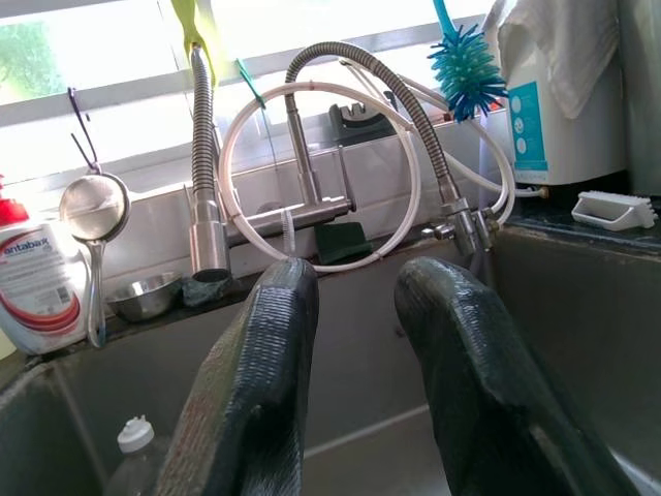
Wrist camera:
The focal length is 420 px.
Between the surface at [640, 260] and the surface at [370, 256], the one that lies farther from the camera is the surface at [370, 256].
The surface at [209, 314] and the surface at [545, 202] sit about 42.1 centimetres from each other.
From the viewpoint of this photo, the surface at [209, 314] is 46.0 centimetres away.
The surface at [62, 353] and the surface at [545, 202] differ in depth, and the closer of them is the surface at [62, 353].
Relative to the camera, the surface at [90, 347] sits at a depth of 43.8 centimetres.
